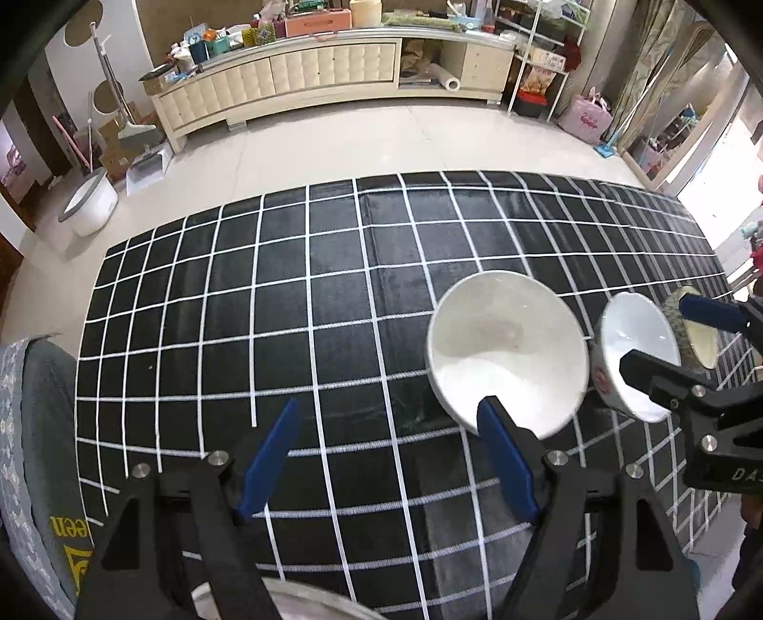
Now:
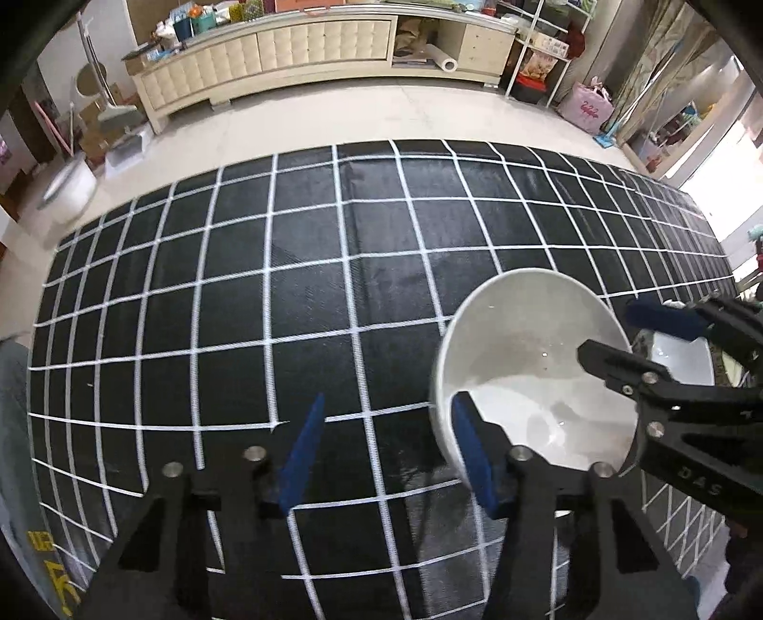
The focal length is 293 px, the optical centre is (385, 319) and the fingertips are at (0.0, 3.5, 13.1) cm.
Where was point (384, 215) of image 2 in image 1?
[394, 236]
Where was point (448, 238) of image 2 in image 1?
[443, 252]
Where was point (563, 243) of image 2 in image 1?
[539, 252]
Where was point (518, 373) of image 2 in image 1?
[494, 349]
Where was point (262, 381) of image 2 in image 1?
[307, 355]
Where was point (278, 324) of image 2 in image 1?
[318, 316]
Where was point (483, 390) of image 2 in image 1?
[468, 362]
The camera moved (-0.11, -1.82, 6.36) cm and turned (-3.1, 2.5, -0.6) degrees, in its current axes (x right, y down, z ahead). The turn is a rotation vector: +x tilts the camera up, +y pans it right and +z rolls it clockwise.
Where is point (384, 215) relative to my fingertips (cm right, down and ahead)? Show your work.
Match in image 1: (394, 236)
Lens distortion: small
Without the rotation = (394, 236) rotated by (3.1, -2.5, 0.6) degrees = (382, 219)
Shift in y = 219 - 215 = 4 px, too small to triangulate
Depth: about 19.3 cm
Right of the camera: about -0.1 cm
Down from the camera: about -7.2 cm
From the fingertips = (right, down, depth) - fingertips = (-0.1, -7.2, 19.3) - (0.0, 3.5, 13.1) = (-0.1, -10.7, 6.2) cm
Would closing now pinch that exact spot? no
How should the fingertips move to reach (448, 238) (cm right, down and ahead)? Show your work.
Match in image 1: (443, 252)
Lens distortion: small
Without the rotation = (443, 252) rotated by (3.1, -2.5, 0.6) degrees = (431, 236)
Shift in x = 431 - 448 = -17 px
Pixels from centre = 431 - 385 = 46 px
Depth = (focal length * move right - pixels from centre * move ahead) / shift = (293 * (-0.11) - 46 * 6.36) / (-17) = (-32.23 - 292.56) / (-17) = -324.79 / (-17) = 19.1 cm
Right of the camera: about 4.3 cm
Down from the camera: about -5.6 cm
From the fingertips = (right, down, depth) - fingertips = (4.3, -5.6, 19.1) - (0.0, 3.5, 13.1) = (4.3, -9.1, 6.0) cm
Would closing now pinch that exact spot? no
